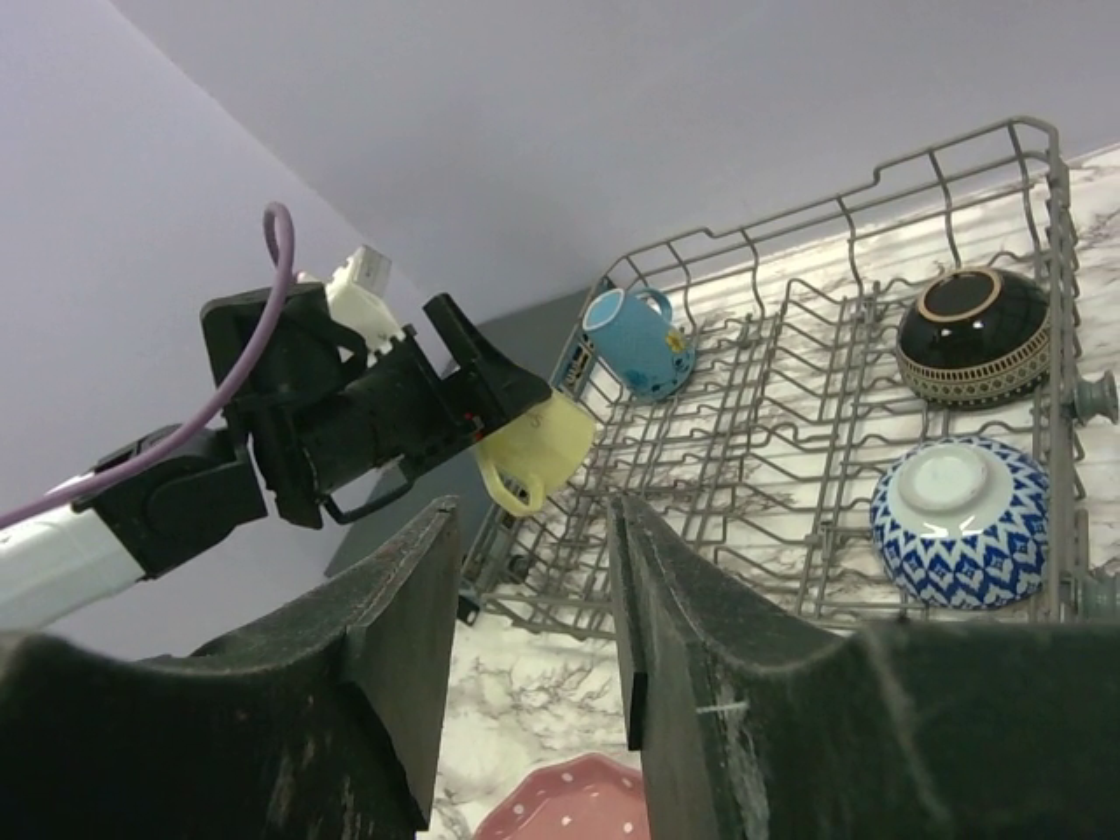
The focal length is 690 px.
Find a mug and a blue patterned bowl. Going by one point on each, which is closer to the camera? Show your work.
Mug: at (636, 340), depth ≈ 67.6 cm
Blue patterned bowl: at (958, 508), depth ≈ 39.4 cm
Compare the depths: 39.4 < 67.6
Closer: blue patterned bowl
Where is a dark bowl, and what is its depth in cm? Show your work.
Position in the image: (973, 333)
Opposite edges: (973, 268), (973, 406)
Span in the image = 406 - 268 = 138 px
True span ≈ 9.9 cm
Depth = focal length · true span / span in the image = 690 · 9.9 / 138 = 49.5 cm
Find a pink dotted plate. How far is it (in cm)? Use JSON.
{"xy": [588, 797], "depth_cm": 44.5}
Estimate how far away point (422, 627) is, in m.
0.108
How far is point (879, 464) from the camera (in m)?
0.517
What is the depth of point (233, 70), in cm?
84.3
